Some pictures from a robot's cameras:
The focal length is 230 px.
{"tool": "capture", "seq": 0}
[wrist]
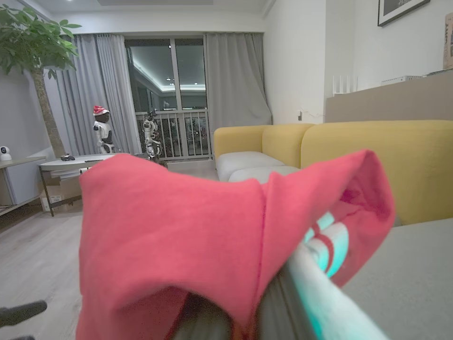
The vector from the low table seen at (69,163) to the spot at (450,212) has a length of 9 feet.
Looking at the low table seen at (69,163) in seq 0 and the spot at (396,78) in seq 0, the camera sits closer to the spot at (396,78) in seq 0.
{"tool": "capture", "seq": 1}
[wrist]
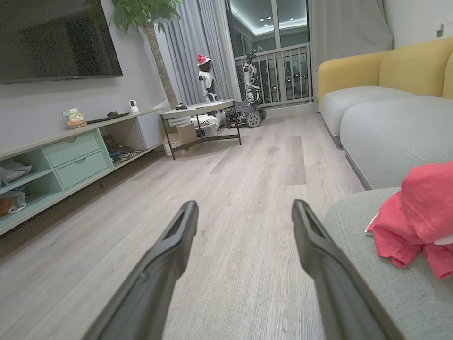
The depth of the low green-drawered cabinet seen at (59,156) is 5 feet.
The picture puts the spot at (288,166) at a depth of 5 feet.
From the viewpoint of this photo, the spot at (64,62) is 6 feet away.
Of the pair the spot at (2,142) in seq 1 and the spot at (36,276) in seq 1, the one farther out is the spot at (2,142) in seq 1.
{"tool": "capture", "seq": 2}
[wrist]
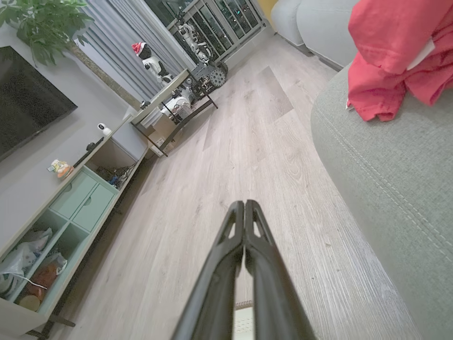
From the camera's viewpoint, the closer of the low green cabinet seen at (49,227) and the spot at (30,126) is the low green cabinet seen at (49,227).
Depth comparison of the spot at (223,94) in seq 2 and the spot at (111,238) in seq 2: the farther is the spot at (223,94) in seq 2.
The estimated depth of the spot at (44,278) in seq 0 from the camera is 4 feet.
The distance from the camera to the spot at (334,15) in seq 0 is 6 feet.
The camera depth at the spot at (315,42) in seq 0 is 7 feet.
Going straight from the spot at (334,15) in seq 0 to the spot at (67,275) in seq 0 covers 9 feet.
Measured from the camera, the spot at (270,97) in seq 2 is 5 feet away.
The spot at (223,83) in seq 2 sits 10 feet from the camera.
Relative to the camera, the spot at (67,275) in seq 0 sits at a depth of 4 feet.
